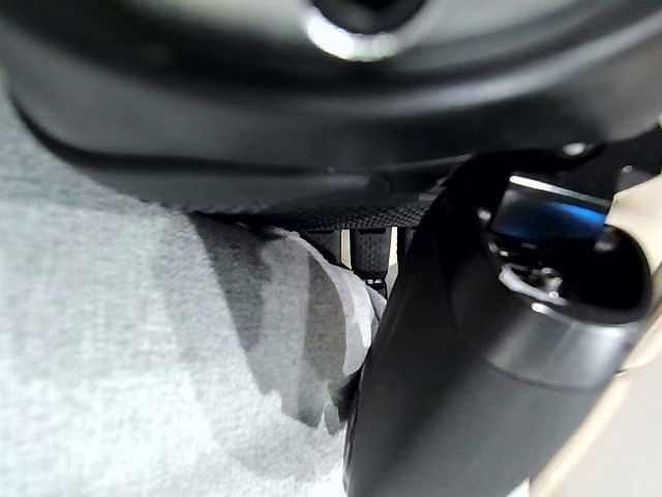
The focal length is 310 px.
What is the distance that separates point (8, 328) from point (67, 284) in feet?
0.035

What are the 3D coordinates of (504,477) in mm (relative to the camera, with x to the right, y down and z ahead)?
(35, 48, 69)

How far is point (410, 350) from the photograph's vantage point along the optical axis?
0.070m

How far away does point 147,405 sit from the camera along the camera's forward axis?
2.43 inches

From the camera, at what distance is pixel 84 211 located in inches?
2.44

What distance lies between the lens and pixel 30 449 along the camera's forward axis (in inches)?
1.87

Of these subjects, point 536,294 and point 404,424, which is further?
point 404,424

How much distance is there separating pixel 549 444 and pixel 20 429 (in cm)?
9.3

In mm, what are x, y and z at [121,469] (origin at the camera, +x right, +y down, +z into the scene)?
(-40, 38, 56)

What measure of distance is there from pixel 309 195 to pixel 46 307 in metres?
0.052

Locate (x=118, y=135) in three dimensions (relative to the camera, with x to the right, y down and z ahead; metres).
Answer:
(-0.040, -0.022, 0.055)

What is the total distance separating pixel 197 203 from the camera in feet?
0.222

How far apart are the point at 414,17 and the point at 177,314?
0.069 m

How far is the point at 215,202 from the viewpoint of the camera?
6.7 centimetres

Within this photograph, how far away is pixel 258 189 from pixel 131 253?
3.0 cm

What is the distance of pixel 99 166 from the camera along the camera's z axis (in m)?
0.059

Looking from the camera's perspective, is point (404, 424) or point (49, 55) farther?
point (404, 424)

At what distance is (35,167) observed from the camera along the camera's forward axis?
0.192ft

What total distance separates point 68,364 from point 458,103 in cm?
8.0

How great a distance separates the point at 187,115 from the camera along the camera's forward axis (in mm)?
50
